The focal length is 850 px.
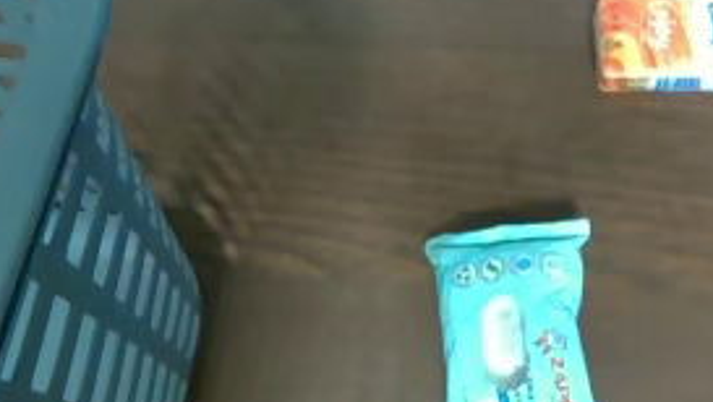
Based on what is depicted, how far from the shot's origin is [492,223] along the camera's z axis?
0.46 metres

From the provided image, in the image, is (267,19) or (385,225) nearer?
(385,225)

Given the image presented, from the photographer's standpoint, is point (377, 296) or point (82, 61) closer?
point (82, 61)

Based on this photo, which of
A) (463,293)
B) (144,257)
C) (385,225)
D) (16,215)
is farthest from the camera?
(385,225)

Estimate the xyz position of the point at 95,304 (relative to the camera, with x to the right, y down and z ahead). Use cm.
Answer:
(-8.5, 3.4, 28.7)

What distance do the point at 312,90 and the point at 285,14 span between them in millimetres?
57

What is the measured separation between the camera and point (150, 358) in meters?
0.36

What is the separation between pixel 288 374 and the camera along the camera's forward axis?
44.8 centimetres

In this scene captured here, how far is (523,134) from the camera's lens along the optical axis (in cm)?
48.0

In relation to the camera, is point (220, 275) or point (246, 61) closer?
point (220, 275)

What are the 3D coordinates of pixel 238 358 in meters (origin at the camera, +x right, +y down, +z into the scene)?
(-0.061, 0.082, 0.454)

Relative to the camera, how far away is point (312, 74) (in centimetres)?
51.0

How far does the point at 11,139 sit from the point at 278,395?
0.28 metres

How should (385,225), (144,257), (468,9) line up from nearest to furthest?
(144,257) → (385,225) → (468,9)

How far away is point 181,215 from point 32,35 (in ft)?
0.96

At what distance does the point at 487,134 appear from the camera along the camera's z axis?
0.48 metres

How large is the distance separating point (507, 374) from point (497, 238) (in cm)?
7.0

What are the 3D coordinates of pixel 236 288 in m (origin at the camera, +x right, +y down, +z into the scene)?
(-0.064, 0.047, 0.468)

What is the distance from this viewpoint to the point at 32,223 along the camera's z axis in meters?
0.18

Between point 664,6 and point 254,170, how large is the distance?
25.1 cm

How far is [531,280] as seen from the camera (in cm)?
41.4

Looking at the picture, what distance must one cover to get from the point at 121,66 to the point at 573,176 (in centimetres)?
28.0

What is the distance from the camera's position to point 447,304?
0.43 meters
